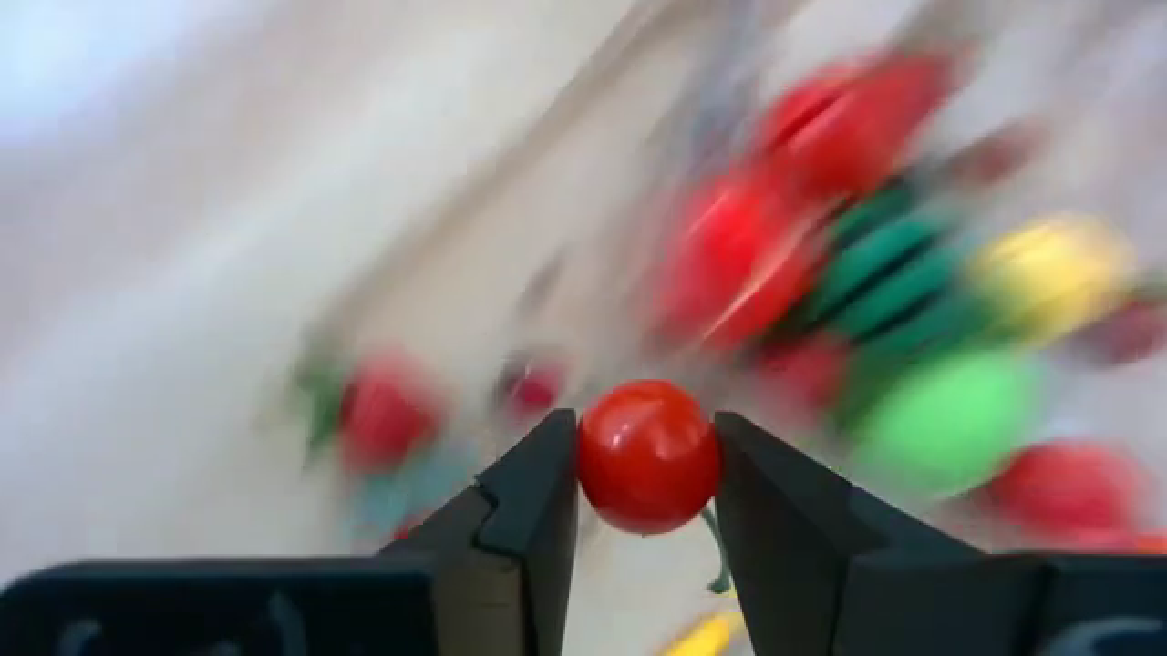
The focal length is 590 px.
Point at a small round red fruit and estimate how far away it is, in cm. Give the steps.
Pixel: (650, 454)
Endpoints: (649, 379), (649, 534)
Span in pixels = 534 - 379 = 155 px
Real span ≈ 2.4 cm
Distance = focal length × real span / span in pixels = 590 × 2.4 / 155 = 9.1 cm
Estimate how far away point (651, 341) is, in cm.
23.1
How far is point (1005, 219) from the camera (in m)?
0.295
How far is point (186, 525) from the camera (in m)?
0.178
